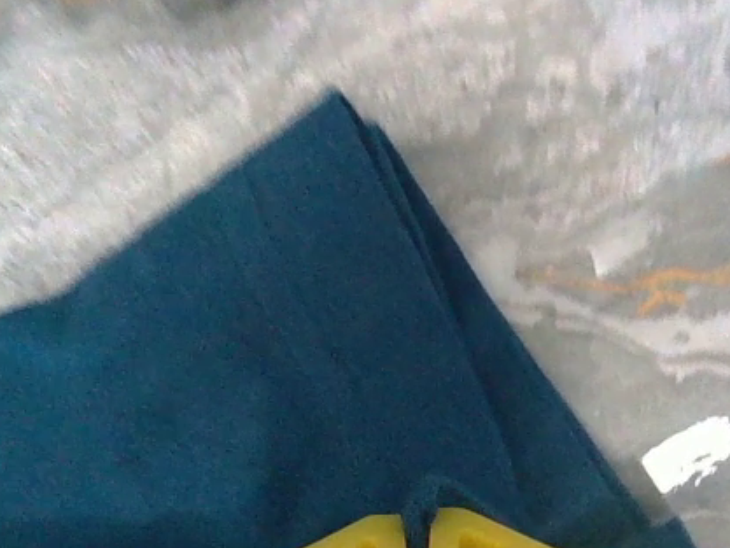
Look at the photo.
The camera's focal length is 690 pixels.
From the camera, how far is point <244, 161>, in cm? 12.1 cm
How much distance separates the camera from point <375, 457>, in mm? 122 mm
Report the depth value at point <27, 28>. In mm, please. 123 mm
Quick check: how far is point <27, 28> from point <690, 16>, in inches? 4.4 in
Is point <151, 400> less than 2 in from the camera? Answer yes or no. No
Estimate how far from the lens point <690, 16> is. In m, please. 0.109 m
